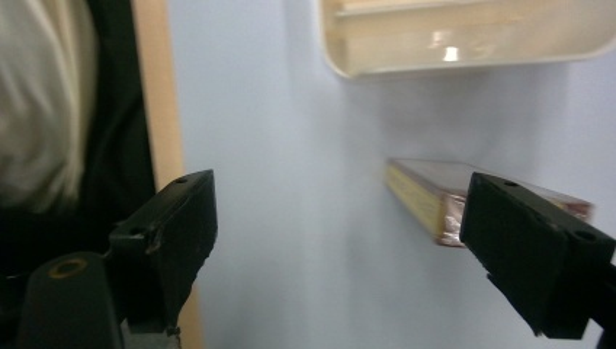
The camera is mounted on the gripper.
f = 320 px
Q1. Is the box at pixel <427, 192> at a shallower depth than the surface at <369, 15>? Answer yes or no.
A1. yes

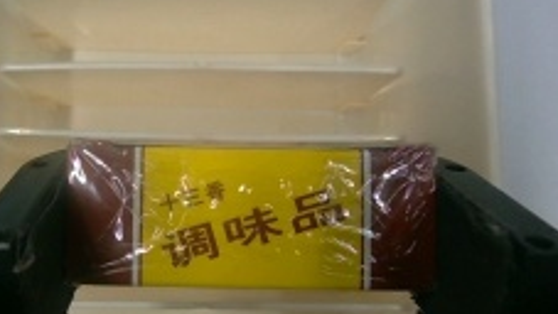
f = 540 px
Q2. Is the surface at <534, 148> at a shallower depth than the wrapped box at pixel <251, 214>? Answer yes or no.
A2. no

